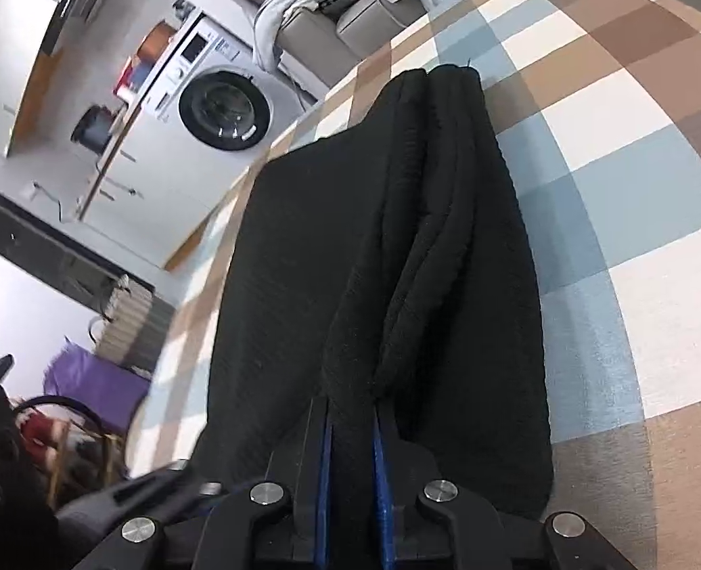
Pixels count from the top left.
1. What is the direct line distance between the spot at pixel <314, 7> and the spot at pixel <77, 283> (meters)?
2.760 meters
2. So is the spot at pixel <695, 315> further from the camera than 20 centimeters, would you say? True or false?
false
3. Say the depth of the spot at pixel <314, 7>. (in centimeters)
147.9 centimeters
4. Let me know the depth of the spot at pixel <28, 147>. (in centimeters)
241.1 centimeters
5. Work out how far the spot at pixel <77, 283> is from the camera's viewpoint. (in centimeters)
287.7 centimeters
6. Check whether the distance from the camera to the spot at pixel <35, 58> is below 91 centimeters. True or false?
false
